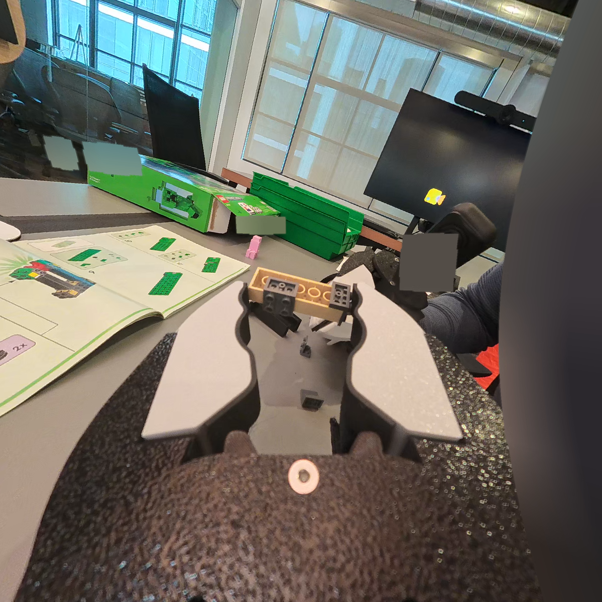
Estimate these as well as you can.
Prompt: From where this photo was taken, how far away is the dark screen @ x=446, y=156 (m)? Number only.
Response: 2.404

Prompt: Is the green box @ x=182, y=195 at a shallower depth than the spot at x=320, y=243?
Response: Yes

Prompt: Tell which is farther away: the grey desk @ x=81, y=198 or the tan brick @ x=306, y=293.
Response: grey desk

